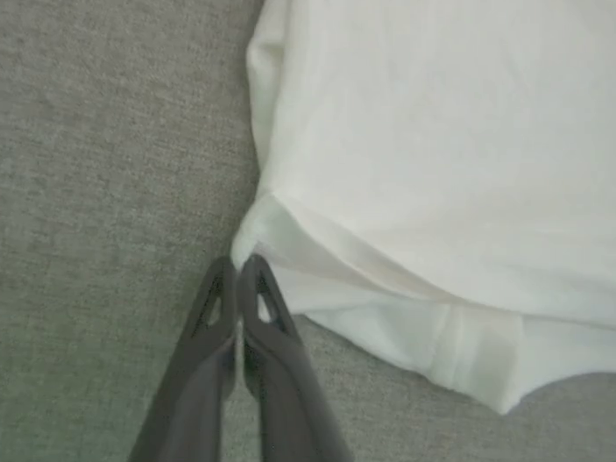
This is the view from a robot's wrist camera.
Seen from the camera, the surface at 511,145 lies at a depth of 7 inches.
The camera is separated from the surface at 601,316 by 8 inches.
By my estimate, the surface at 371,47 is 6 inches from the camera.
Seen from the camera, the surface at 593,267 lies at a depth of 7 inches.
In camera coordinates, the surface at 562,153 has a depth of 8 inches.
The estimated depth of the surface at 599,325 from the camera is 8 inches.
The surface at 598,76 sits 8 inches from the camera.
The surface at 598,76 and the surface at 593,267 are 3 inches apart.
